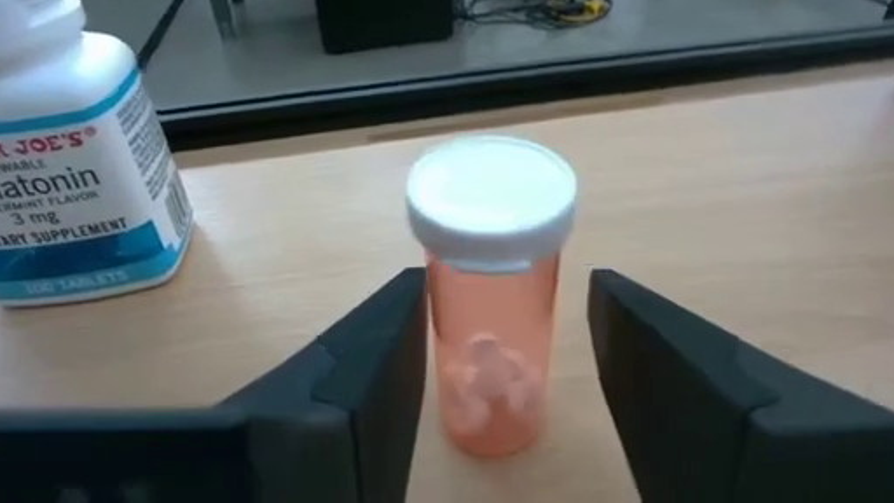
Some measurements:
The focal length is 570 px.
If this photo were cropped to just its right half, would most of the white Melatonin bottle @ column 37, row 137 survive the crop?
No.
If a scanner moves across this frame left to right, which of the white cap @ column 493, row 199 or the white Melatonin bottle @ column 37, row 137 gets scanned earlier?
The white Melatonin bottle.
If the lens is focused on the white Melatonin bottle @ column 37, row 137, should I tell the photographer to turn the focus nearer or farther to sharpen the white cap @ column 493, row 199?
Nearer.
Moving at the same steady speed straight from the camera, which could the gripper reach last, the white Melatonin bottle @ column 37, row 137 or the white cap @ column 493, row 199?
The white Melatonin bottle.
